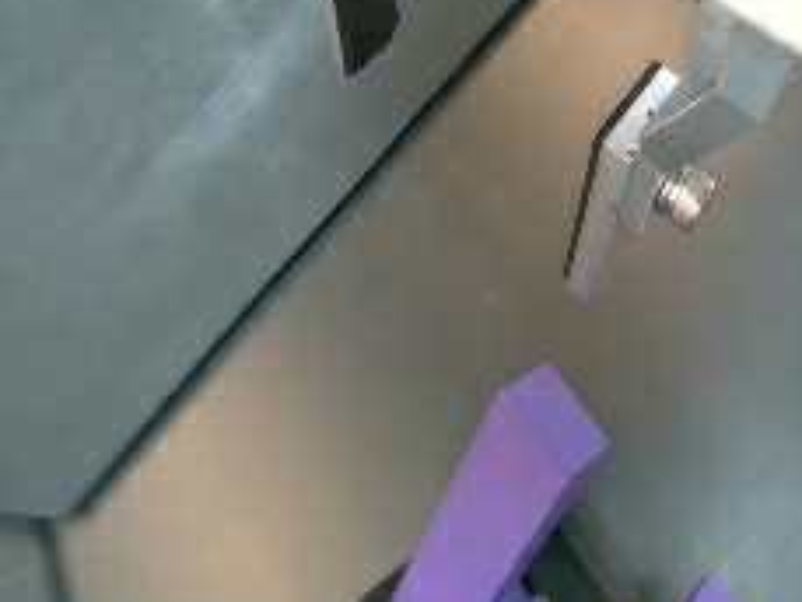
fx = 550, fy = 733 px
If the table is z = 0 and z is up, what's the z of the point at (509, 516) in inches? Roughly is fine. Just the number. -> 3
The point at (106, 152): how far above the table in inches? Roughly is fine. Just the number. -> 3
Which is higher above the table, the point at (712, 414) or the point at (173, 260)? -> point at (173, 260)
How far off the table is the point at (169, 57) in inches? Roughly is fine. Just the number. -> 3
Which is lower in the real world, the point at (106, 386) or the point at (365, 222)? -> point at (365, 222)
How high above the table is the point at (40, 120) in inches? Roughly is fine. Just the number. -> 4
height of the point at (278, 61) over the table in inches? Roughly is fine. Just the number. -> 2
